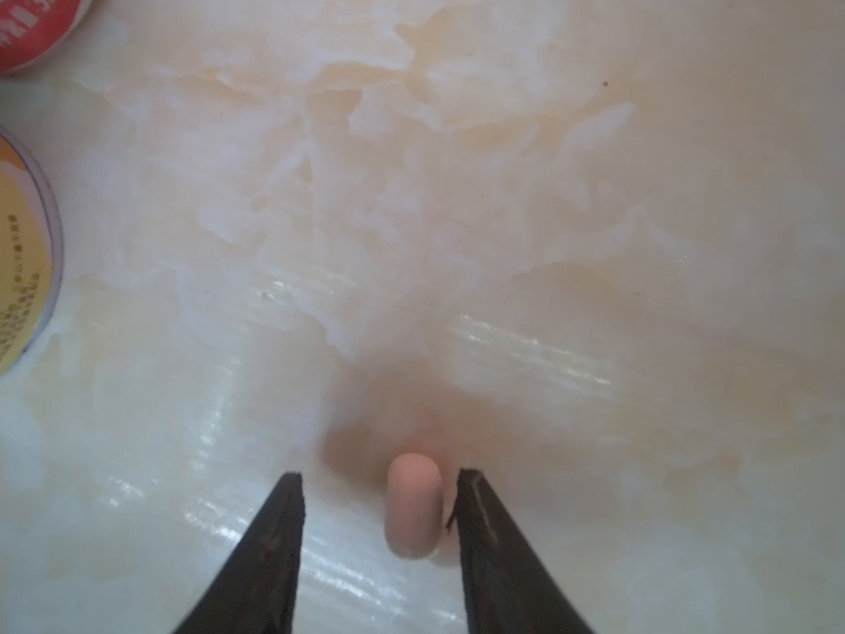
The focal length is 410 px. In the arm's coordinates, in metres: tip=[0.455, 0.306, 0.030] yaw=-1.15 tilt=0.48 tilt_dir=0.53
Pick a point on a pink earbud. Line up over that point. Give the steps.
Pink earbud: at (413, 514)
Spot straight below the gripper: (380, 475)
Gap right in the picture ≈ 0.008 m
Gap up in the picture ≈ -0.006 m
Picture right, in the arm's axes = (cos(yaw), sin(yaw)) = (cos(-1.15), sin(-1.15)) = (0.408, -0.913)
Picture up, in the arm's axes = (-sin(yaw), cos(yaw)) = (0.913, 0.408)
Move = gap right × picture right + gap up × picture up = 0.008 × (0.408, -0.913) + (-0.006) × (0.913, 0.408) = (-0.002, -0.010) m
Target = tip + move = (0.455, 0.306) + (-0.002, -0.010) = (0.453, 0.296) m
Distance to move = √((-0.002)² + (-0.010)²) = 0.010 m
Lined up already (within 0.02 m)? 0.010 < 0.02, so yes
